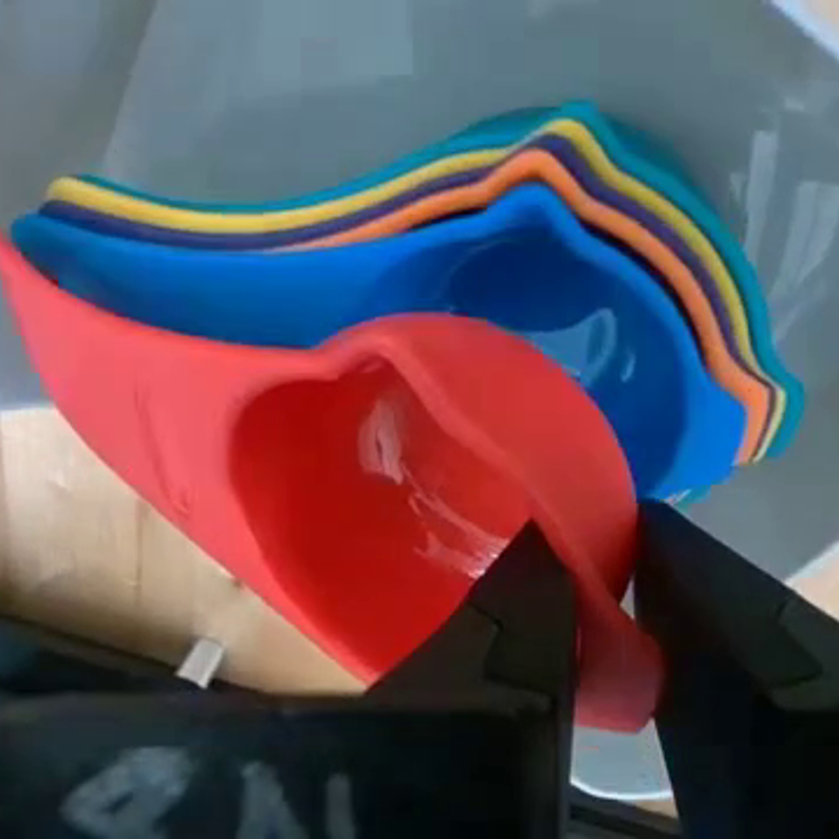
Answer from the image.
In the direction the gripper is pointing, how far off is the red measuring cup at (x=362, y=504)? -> ~1.6cm
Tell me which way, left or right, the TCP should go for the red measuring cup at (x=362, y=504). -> left
